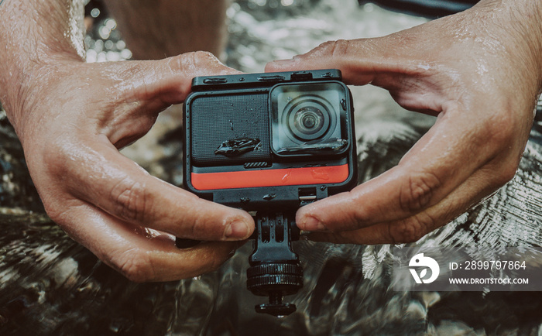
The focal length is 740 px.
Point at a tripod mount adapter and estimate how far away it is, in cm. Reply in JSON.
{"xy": [275, 262], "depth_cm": 32.4}
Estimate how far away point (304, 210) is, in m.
0.319
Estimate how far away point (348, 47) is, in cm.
34.8
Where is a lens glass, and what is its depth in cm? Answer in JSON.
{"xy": [307, 118], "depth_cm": 33.4}
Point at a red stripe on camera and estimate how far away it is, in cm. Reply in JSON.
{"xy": [271, 178], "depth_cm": 32.8}
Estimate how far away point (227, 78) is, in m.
0.337
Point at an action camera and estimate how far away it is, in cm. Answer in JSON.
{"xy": [269, 158], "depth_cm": 33.1}
